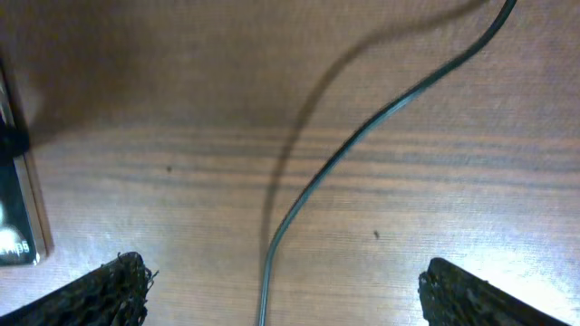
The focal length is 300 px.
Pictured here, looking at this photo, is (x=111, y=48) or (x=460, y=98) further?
(x=111, y=48)

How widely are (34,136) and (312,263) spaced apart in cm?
21.0

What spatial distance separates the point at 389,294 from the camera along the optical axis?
7.27 inches

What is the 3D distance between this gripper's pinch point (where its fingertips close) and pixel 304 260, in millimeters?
99

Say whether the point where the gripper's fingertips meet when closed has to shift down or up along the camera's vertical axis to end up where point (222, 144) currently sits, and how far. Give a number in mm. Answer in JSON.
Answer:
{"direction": "up", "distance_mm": 46}

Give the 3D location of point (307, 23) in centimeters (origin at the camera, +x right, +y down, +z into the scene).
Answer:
(1.2, -8.3, 17.5)

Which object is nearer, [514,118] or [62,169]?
[514,118]

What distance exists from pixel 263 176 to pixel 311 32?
9.2 cm

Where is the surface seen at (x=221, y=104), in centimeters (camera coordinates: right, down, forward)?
(-4.2, -3.6, 18.6)

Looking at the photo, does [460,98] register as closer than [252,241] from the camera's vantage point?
Yes

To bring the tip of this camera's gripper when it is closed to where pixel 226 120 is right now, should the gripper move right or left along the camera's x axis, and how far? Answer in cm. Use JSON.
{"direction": "left", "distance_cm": 3.9}

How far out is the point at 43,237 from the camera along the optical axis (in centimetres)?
21.0

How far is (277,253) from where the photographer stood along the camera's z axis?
0.191 meters

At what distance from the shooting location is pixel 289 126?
18.2cm

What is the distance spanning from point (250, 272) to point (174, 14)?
173 millimetres

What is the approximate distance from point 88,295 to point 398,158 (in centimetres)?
16.0

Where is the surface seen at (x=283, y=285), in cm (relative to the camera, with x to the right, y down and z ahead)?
(-0.3, 8.1, 19.3)

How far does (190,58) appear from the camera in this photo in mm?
186

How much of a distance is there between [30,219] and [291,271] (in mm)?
190

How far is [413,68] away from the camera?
170 millimetres

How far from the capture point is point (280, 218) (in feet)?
0.617

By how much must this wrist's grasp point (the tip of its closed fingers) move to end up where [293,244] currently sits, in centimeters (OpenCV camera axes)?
(0.4, 1.8, 9.4)

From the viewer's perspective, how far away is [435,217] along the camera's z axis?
0.177 m

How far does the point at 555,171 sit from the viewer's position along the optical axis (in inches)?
6.53

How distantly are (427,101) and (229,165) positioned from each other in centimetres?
12.6
